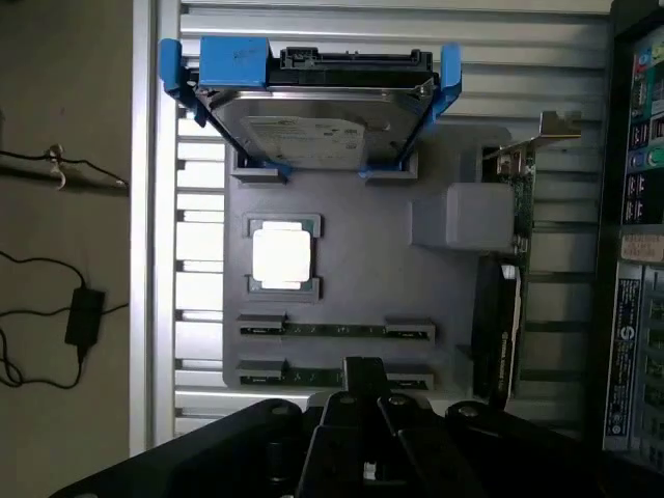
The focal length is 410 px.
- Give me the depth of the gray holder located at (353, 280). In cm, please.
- approx. 31.1 cm
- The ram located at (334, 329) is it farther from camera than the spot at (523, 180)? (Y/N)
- Y
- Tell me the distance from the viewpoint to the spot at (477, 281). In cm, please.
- approx. 28.0 cm
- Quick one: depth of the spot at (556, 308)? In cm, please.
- approx. 31.9 cm
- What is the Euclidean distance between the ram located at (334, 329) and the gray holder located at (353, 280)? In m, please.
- approx. 0.040 m
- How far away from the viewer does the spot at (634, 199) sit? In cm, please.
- approx. 28.2 cm
